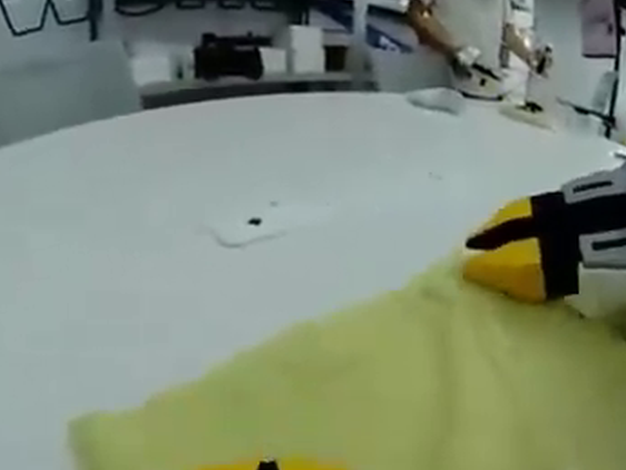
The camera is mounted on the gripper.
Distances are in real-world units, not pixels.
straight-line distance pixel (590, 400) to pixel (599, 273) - 2 inches.
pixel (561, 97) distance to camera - 163 inches.
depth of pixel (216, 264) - 9 inches.
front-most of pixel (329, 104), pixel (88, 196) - Pixel (88, 196).
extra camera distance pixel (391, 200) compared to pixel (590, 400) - 8 inches.
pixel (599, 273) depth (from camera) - 6 inches.
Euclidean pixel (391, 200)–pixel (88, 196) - 11 inches.
